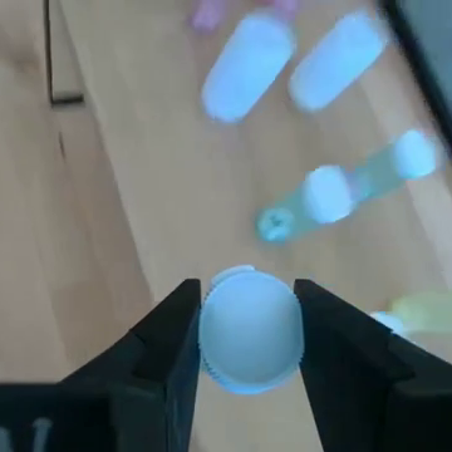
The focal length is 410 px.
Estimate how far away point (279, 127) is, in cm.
27.3
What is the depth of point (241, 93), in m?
0.240
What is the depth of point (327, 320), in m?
0.083
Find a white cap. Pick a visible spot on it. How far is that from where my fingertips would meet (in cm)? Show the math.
Where the fingertips would meet: pixel (253, 295), depth ≈ 10.9 cm
White cap: pixel (249, 327), depth ≈ 9.2 cm
Ahead = object depth − fingertip depth = 9.2 − 10.9 = -1.7 cm
Right of the fingertips ≈ -0.3 cm
Down from the fingertips ≈ 0.4 cm
Distance = √(ahead² + right² + down²) = √((-1.7)² + (-0.3)² + 0.4²) = 1.8 cm
